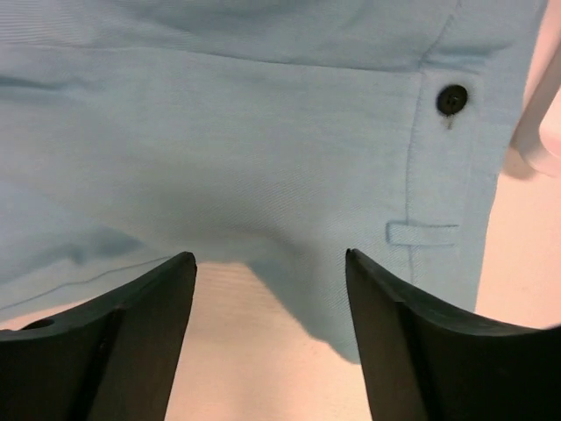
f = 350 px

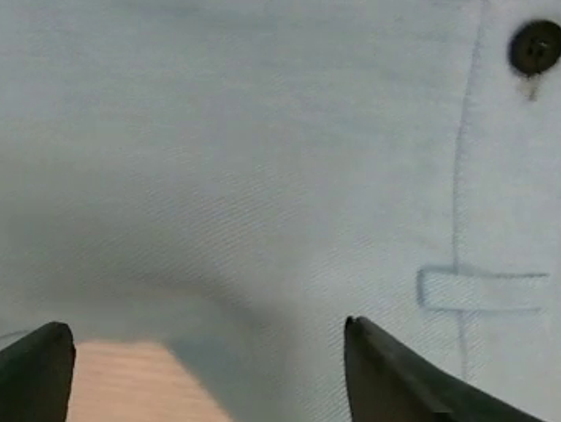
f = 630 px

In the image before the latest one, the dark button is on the right.
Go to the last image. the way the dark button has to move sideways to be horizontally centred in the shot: left.
